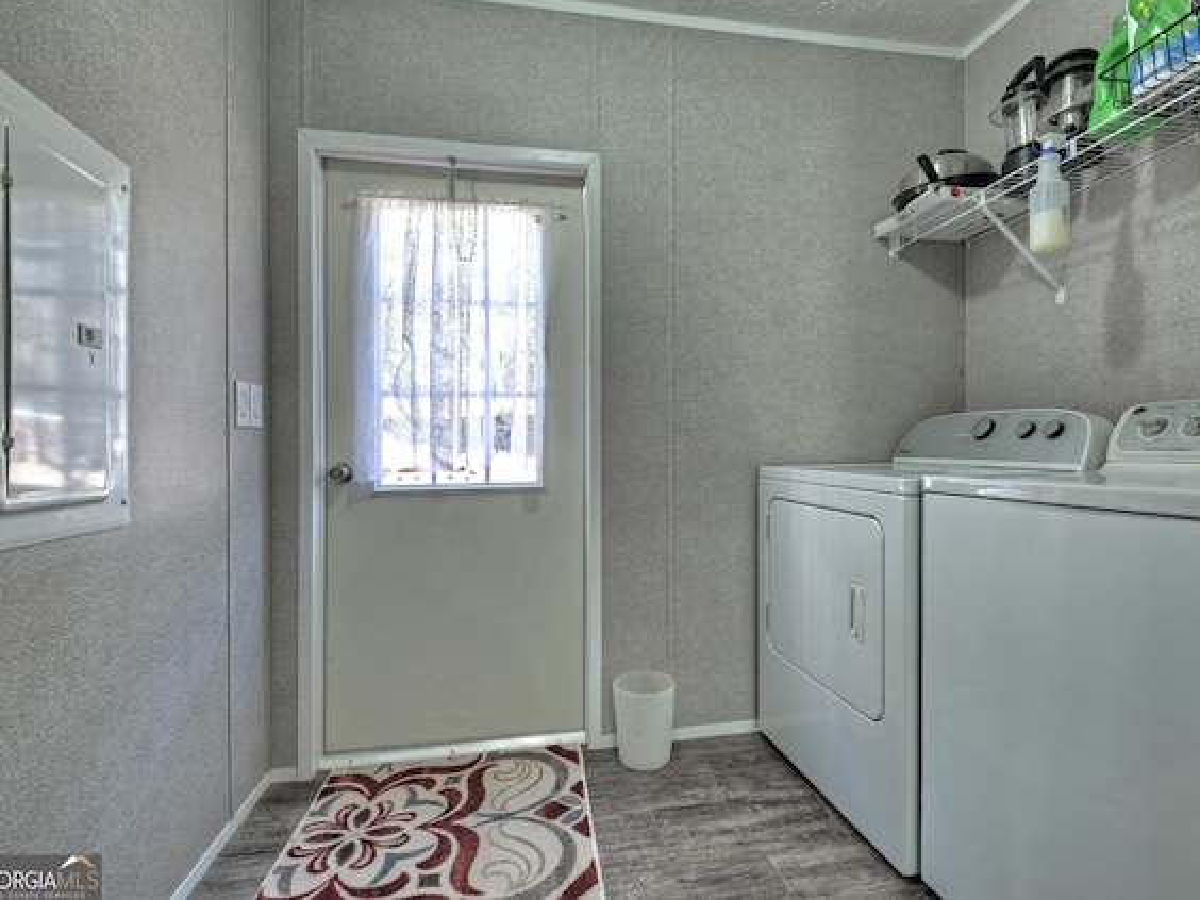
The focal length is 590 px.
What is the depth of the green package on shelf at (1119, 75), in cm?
137.0
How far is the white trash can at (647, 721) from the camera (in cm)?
181.7
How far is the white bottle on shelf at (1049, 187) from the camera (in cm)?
147.5
